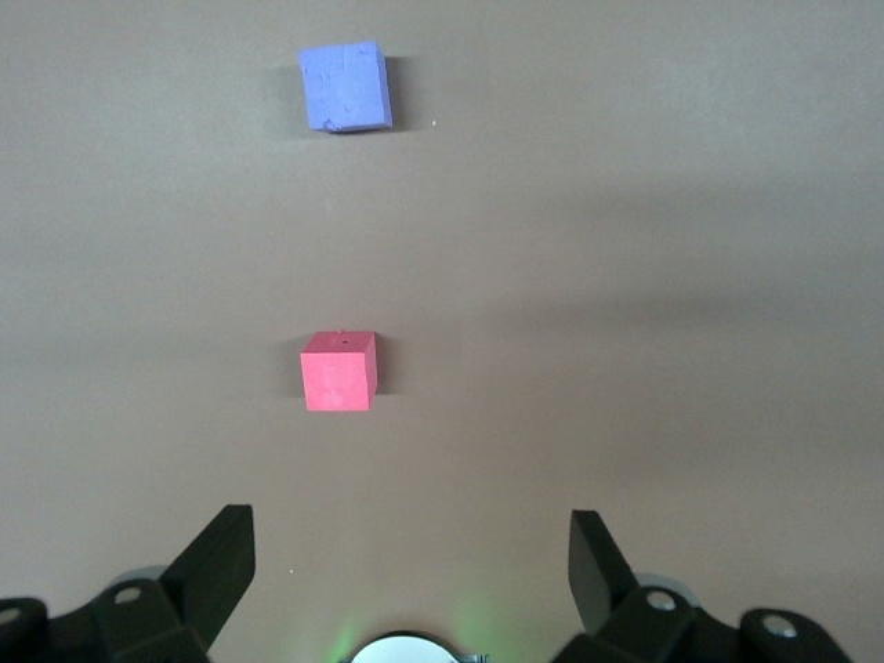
(1) The purple-blue cube at (346,75) within 26 cm of the fingers' ends? True or false?
Solution: false
(2) Checking alignment with the red-pink cube at (339,359): does the arm go left or right?
Solution: left
(3) How far does the arm still need to advance before the fingertips are even with the red-pink cube at (339,359), in cm?
Solution: 33.1 cm
